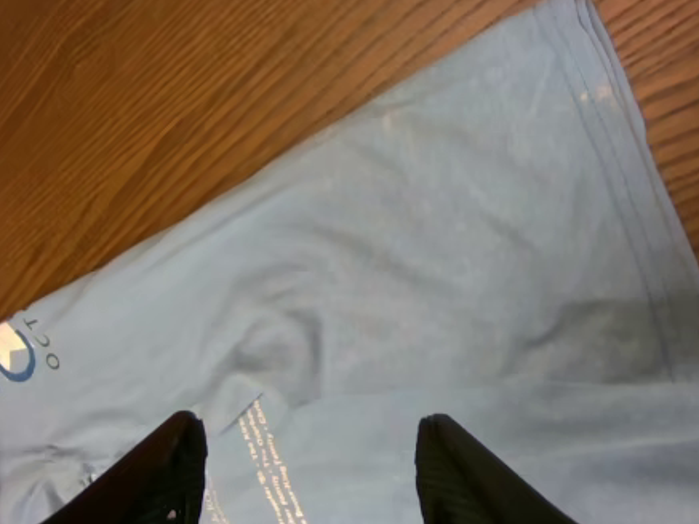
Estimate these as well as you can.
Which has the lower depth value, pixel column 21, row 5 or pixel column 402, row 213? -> pixel column 402, row 213
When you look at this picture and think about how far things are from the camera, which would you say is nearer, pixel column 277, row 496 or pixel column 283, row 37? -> pixel column 283, row 37
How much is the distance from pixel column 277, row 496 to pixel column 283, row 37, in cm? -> 28.3
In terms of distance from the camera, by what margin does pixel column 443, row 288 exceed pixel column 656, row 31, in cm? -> 5.3
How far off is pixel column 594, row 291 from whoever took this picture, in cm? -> 24.7
